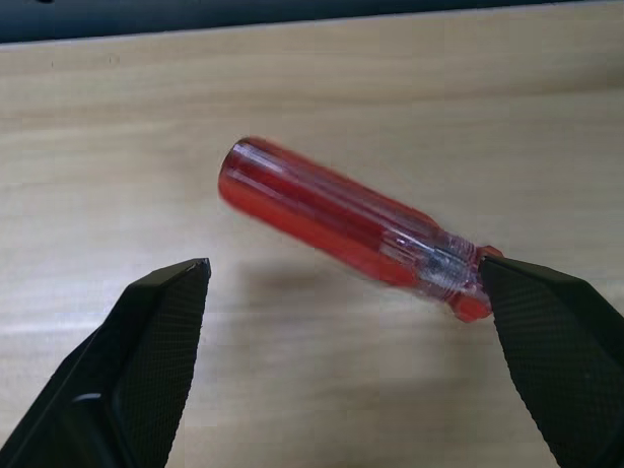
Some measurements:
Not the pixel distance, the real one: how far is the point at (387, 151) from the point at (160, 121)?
The Euclidean distance from the point at (387, 151) to the point at (160, 121) measures 8.0 cm.
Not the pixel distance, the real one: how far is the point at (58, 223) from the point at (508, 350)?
The Euclidean distance from the point at (58, 223) to the point at (508, 350) measures 14.4 cm.
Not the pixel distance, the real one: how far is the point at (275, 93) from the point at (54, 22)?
The Euclidean distance from the point at (275, 93) to the point at (54, 22) measures 8.9 cm.
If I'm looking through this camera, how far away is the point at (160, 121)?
Measured from the camera, the point at (160, 121) is 14.2 cm away.
